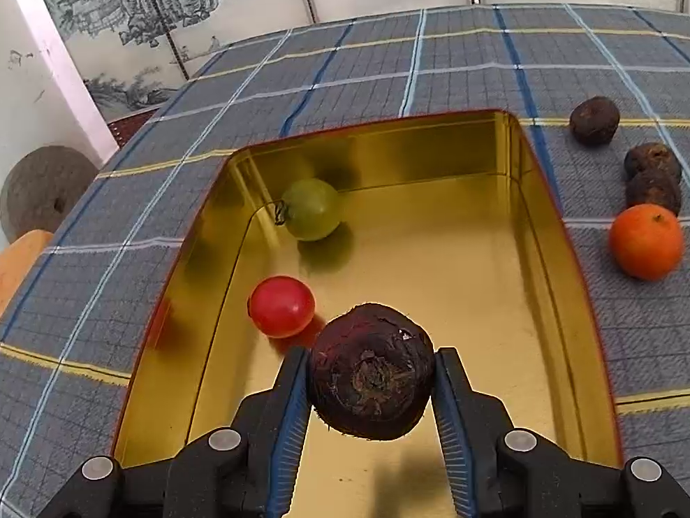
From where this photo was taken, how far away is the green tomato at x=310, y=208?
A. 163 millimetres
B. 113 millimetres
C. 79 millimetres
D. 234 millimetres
D
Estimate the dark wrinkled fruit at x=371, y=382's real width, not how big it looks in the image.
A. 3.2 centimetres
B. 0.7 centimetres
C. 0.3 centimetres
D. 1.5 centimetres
A
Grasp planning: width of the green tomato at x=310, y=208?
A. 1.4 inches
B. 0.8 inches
A
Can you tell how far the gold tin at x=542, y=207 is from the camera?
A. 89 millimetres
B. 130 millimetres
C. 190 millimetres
C
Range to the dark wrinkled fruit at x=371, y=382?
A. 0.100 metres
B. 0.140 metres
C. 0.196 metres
A
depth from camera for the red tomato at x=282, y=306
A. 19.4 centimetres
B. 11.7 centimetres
A
